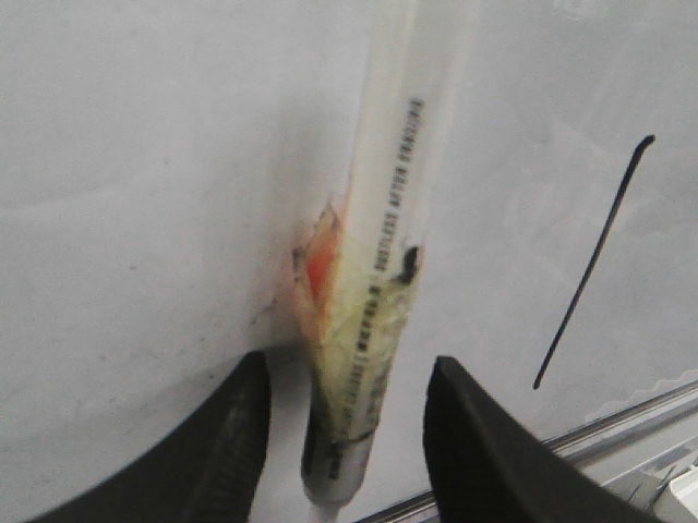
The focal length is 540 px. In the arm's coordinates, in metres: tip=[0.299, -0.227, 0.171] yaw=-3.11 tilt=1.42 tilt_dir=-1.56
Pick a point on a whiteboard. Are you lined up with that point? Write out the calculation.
Whiteboard: at (178, 133)
Where the gripper would land if it went straight down: (347, 392)
Offset right in the image ≈ -0.038 m
Offset up in the image ≈ 0.003 m
Image right, in the arm's axes = (cos(yaw), sin(yaw)) = (cos(-3.11), sin(-3.11)) = (-1.000, -0.032)
Image up, in the arm's axes = (-sin(yaw), cos(yaw)) = (0.032, -1.000)
Move = offset right × image right + offset up × image up = -0.038 × (-1.000, -0.032) + 0.003 × (0.032, -1.000) = (0.038, -0.002) m
New position = tip + move = (0.299, -0.227) + (0.038, -0.002) = (0.337, -0.229) m
Length of the move = √(0.038² + (-0.002)²) = 0.038 m
Lined up (within 0.02 m)? 0.038 ≥ 0.02, so no
